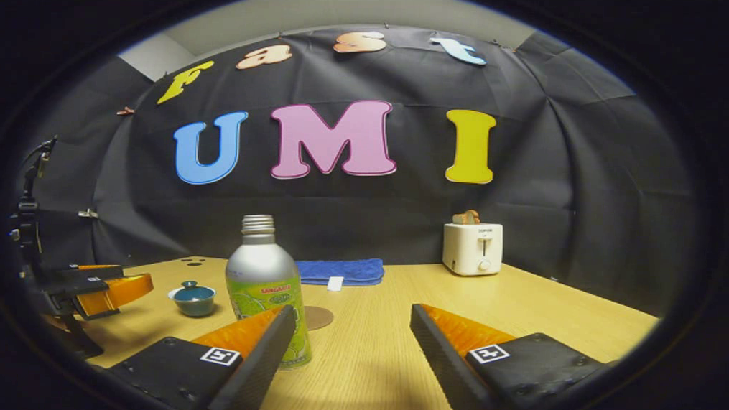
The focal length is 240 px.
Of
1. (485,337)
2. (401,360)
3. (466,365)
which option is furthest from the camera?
(401,360)

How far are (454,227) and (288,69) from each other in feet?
2.460

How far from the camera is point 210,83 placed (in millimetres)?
561

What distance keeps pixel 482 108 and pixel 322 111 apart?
500mm

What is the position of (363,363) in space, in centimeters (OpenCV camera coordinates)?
(0.2, 18.5, 18.3)

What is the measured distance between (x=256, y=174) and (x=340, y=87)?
39.4cm

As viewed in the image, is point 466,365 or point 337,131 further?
point 337,131

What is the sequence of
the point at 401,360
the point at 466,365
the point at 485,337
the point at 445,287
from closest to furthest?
the point at 466,365 → the point at 485,337 → the point at 401,360 → the point at 445,287

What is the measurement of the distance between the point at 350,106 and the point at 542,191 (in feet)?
2.222

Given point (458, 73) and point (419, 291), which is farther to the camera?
point (458, 73)

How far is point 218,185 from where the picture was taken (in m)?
0.598

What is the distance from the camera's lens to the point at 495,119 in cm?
60.2

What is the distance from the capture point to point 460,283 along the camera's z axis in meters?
0.434

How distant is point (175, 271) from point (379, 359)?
2.041 feet

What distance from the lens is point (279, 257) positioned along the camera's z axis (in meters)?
0.157

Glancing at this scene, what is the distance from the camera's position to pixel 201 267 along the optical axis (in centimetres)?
51.8

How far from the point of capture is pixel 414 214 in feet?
2.047

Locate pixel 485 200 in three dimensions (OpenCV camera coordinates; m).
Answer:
(0.357, -0.021, 0.611)

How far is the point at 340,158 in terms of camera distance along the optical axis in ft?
2.010

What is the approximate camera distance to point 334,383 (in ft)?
0.485

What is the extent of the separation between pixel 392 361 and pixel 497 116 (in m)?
0.776

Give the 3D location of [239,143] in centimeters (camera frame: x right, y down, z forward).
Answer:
(-37.2, -22.1, 59.6)

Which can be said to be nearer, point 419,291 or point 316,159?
point 419,291
